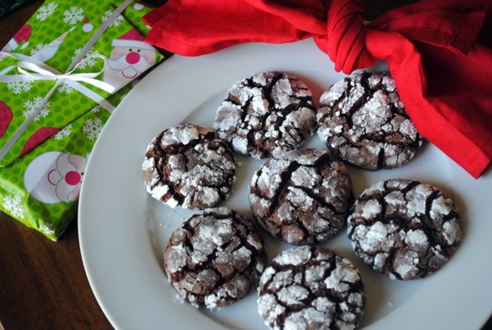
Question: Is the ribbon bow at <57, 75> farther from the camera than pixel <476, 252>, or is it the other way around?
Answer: I'd go with the ribbon bow at <57, 75>.

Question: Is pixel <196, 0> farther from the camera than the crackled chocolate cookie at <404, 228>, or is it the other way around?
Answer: I'd go with pixel <196, 0>.

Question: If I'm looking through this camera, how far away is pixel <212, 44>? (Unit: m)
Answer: The camera is 0.524 metres from pixel <212, 44>.

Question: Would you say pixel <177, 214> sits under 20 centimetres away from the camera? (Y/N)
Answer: N.

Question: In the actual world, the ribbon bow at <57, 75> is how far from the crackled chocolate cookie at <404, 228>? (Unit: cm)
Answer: roughly 24.2 centimetres

